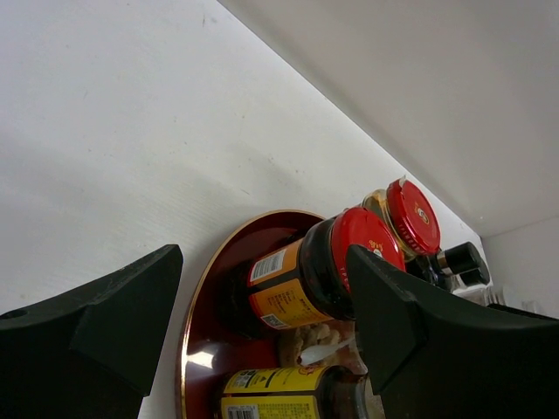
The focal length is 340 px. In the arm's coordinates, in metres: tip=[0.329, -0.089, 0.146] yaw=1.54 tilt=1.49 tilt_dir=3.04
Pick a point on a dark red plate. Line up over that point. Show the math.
Dark red plate: at (212, 353)
Spot straight below the gripper: (136, 318)
Gap right in the image ~ 0.058 m
Gap up in the image ~ -0.015 m
Image right, in the arm's axes = (cos(yaw), sin(yaw)) = (cos(1.54), sin(1.54)) = (0.031, 1.000)
Image up, in the arm's axes = (-sin(yaw), cos(yaw)) = (-1.000, 0.031)
Move = gap right * image right + gap up * image up = 0.058 * (0.031, 1.000) + (-0.015) * (-1.000, 0.031) = (0.017, 0.058) m
Goal = tip + move = (0.329, -0.089) + (0.017, 0.058) = (0.346, -0.031) m
Length of the move = sqrt(0.017**2 + 0.058**2) = 0.060 m
Lined up already (within 0.02 m)? 0.060 >= 0.02, so no
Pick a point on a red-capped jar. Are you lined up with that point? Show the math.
Red-capped jar: at (403, 205)
Spot straight below the gripper: (136, 318)
Gap right in the image ~ 0.129 m
Gap up in the image ~ 0.079 m
Image right, in the arm's axes = (cos(yaw), sin(yaw)) = (cos(1.54), sin(1.54)) = (0.031, 1.000)
Image up, in the arm's axes = (-sin(yaw), cos(yaw)) = (-1.000, 0.031)
Move = gap right * image right + gap up * image up = 0.129 * (0.031, 1.000) + 0.079 * (-1.000, 0.031) = (-0.075, 0.131) m
Goal = tip + move = (0.329, -0.089) + (-0.075, 0.131) = (0.254, 0.042) m
Length of the move = sqrt((-0.075)**2 + 0.131**2) = 0.151 m
Lined up (within 0.02 m)? 0.151 >= 0.02, so no
